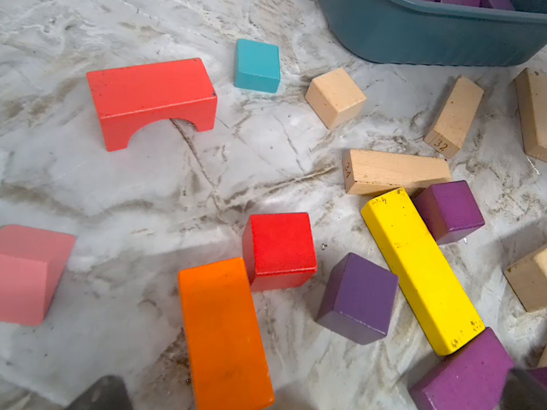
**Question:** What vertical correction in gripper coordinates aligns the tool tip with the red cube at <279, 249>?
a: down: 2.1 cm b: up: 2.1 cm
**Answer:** a

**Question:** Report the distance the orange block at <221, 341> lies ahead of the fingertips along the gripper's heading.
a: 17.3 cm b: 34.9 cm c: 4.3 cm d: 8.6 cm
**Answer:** c

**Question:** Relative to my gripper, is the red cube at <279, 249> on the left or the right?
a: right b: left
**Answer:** b

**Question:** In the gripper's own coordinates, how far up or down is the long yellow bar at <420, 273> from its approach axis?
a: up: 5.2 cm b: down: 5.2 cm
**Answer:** b

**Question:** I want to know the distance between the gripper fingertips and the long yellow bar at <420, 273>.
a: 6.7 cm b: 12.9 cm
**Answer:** b

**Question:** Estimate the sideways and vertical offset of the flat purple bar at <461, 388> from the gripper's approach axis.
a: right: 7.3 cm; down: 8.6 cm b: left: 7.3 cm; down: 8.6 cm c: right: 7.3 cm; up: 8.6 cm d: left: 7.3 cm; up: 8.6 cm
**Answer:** a

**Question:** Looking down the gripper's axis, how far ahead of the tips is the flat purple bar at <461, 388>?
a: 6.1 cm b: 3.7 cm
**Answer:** a

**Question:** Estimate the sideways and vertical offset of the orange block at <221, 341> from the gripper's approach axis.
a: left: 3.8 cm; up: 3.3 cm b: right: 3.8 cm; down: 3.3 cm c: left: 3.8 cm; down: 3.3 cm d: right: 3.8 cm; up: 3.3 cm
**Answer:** c

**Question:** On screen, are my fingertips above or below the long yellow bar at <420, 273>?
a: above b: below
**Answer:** b

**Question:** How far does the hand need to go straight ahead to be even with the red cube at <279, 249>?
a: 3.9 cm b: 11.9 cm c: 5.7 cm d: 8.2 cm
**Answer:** d

